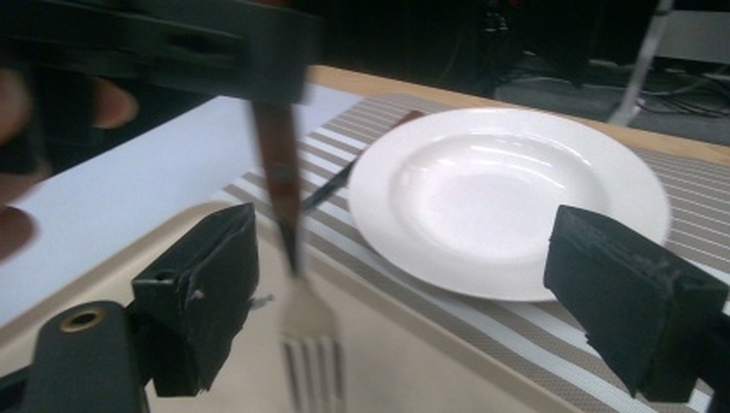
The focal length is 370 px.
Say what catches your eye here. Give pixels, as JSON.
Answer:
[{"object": "tines", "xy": [312, 365]}]

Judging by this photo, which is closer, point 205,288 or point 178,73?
point 205,288

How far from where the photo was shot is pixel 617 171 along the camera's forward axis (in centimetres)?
26.7

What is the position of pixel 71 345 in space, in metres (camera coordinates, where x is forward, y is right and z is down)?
(0.054, -0.043, 0.020)

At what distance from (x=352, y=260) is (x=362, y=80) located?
1.220 feet

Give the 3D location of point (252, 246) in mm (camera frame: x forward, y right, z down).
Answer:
(88, -26, 9)

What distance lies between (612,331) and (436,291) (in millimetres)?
174

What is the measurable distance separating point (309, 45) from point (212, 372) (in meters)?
0.077

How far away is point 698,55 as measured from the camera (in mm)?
1262

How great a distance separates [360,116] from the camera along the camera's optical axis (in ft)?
1.447

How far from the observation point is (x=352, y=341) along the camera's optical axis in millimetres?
224

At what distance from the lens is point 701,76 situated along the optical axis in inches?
62.03

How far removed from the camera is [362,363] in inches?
8.38

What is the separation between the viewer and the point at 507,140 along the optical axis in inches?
12.86

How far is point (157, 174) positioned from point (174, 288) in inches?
15.44

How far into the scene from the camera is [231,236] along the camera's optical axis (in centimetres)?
7.8

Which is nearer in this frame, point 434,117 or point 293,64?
point 293,64
